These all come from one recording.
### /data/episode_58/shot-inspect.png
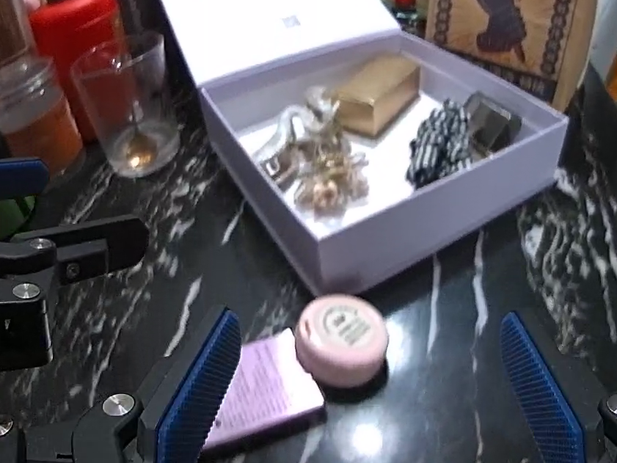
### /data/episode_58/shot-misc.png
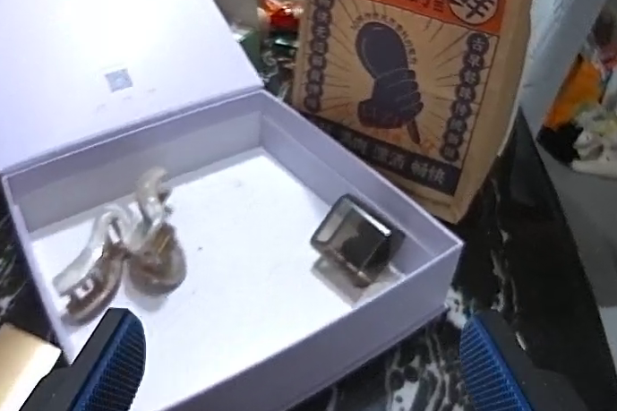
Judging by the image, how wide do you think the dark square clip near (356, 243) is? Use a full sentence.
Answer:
The span of the dark square clip near (356, 243) from edge to edge is 5.0 cm.
